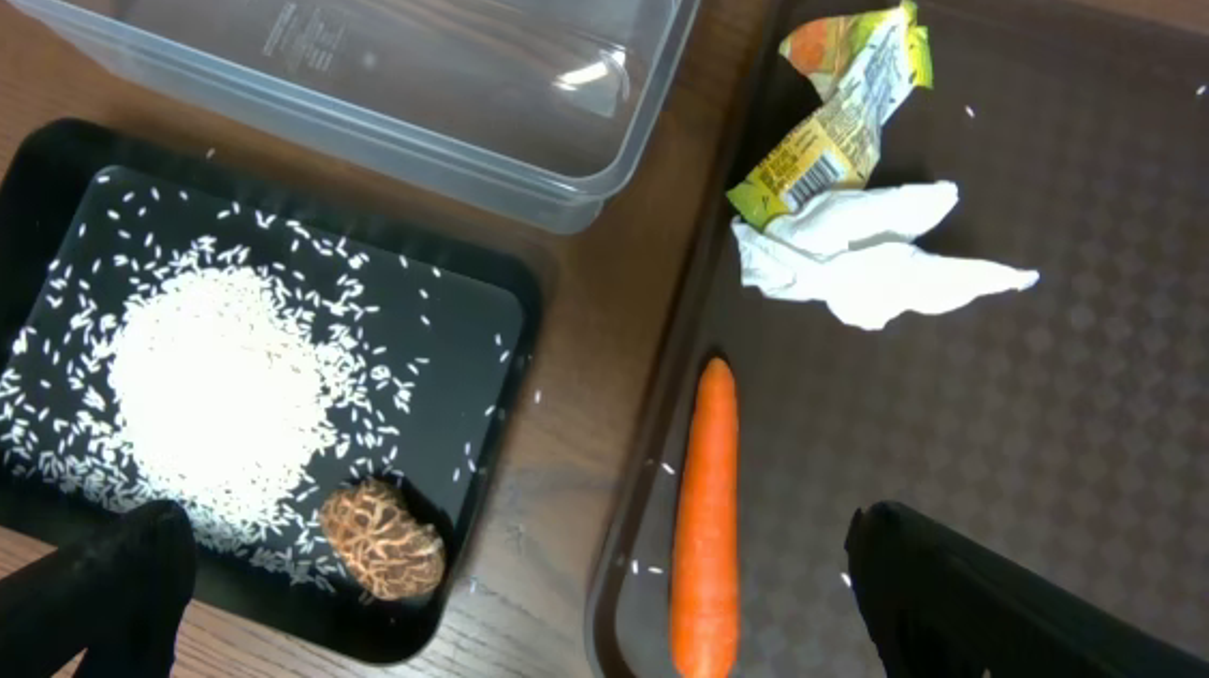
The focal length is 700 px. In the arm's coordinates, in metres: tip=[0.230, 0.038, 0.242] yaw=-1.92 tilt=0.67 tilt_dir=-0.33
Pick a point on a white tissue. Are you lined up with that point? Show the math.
White tissue: pixel (834, 252)
Where the gripper would land if lowered straight down: (531, 469)
Error right in the image: about 0.142 m
Error up in the image: about 0.102 m
Image right, in the arm's axes = (cos(yaw), sin(yaw)) = (cos(-1.92), sin(-1.92)) = (-0.342, -0.940)
Image up, in the arm's axes = (-sin(yaw), cos(yaw)) = (0.940, -0.342)
Move = error right * image right + error up * image up = 0.142 * (-0.342, -0.940) + 0.102 * (0.940, -0.342) = (0.047, -0.168) m
Goal = tip + move = (0.230, 0.038) + (0.047, -0.168) = (0.277, -0.130) m
Length of the move = sqrt(0.047^2 + (-0.168)^2) = 0.174 m
Lined up (within 0.02 m)? 0.174 >= 0.02, so no
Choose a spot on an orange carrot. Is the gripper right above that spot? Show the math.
Orange carrot: pixel (705, 601)
Where the gripper would land if lowered straight down: (531, 469)
Error right in the image: about 0.077 m
Error up in the image: about -0.054 m
Image right, in the arm's axes = (cos(yaw), sin(yaw)) = (cos(-1.92), sin(-1.92)) = (-0.342, -0.940)
Image up, in the arm's axes = (-sin(yaw), cos(yaw)) = (0.940, -0.342)
Move = error right * image right + error up * image up = 0.077 * (-0.342, -0.940) + (-0.054) * (0.940, -0.342) = (-0.077, -0.054) m
Goal = tip + move = (0.230, 0.038) + (-0.077, -0.054) = (0.153, -0.016) m
Length of the move = sqrt((-0.077)^2 + (-0.054)^2) = 0.094 m
Lined up (within 0.02 m)? 0.094 >= 0.02, so no
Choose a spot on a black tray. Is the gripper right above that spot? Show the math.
Black tray: pixel (376, 634)
Where the gripper would land if lowered straight down: (531, 469)
Error right in the image: about -0.069 m
Error up in the image: about -0.075 m
Image right, in the arm's axes = (cos(yaw), sin(yaw)) = (cos(-1.92), sin(-1.92)) = (-0.342, -0.940)
Image up, in the arm's axes = (-sin(yaw), cos(yaw)) = (0.940, -0.342)
Move = error right * image right + error up * image up = -0.069 * (-0.342, -0.940) + (-0.075) * (0.940, -0.342) = (-0.047, 0.091) m
Goal = tip + move = (0.230, 0.038) + (-0.047, 0.091) = (0.183, 0.129) m
Length of the move = sqrt((-0.047)^2 + 0.091^2) = 0.102 m
Lined up (within 0.02 m)? 0.102 >= 0.02, so no
